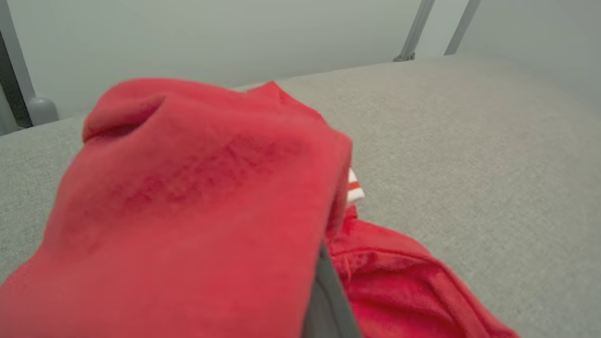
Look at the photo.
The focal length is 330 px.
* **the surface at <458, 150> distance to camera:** 361mm.
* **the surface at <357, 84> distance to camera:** 463mm.
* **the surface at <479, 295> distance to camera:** 217mm.
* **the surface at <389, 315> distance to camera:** 143mm.
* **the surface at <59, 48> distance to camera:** 498mm.
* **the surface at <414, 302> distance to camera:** 141mm.
